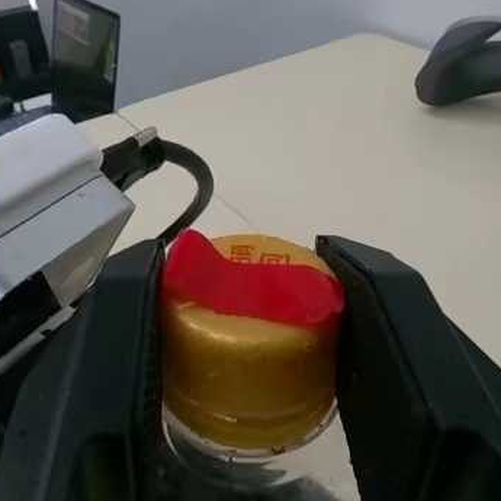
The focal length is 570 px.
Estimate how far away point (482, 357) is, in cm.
6.5
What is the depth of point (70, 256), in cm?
11.1
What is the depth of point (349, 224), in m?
0.433
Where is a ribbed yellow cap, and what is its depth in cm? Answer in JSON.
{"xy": [249, 355], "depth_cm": 7.7}
